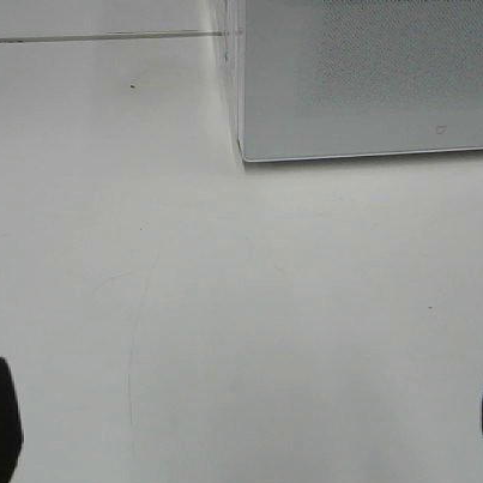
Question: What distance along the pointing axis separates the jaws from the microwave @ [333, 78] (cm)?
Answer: Approx. 41.3 cm.

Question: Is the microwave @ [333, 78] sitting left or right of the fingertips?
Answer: Right.

